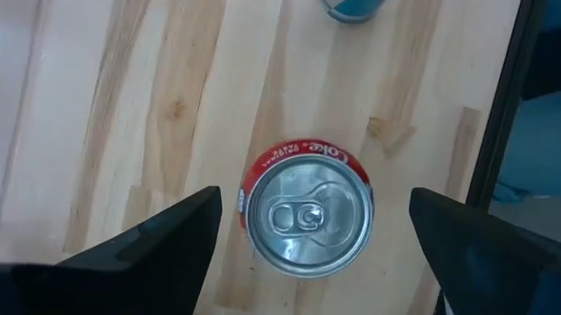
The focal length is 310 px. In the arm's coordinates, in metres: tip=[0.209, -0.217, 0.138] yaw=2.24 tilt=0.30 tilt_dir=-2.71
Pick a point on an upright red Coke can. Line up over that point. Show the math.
Upright red Coke can: pixel (308, 222)
Spot straight below the gripper: (308, 188)
Offset right in the picture ≈ -0.001 m
Offset up in the picture ≈ -0.014 m
Picture right, in the arm's axes = (cos(yaw), sin(yaw)) = (cos(2.24), sin(2.24)) = (-0.620, 0.784)
Picture up, in the arm's axes = (-sin(yaw), cos(yaw)) = (-0.784, -0.620)
Move = offset right × picture right + offset up × picture up = -0.001 × (-0.620, 0.784) + (-0.014) × (-0.784, -0.620) = (0.012, 0.008) m
Goal = tip + move = (0.209, -0.217) + (0.012, 0.008) = (0.221, -0.209) m
Length of the move = √(0.012² + 0.008²) = 0.014 m
Lined up before moving (within 0.02 m)? 0.014 < 0.02, so yes
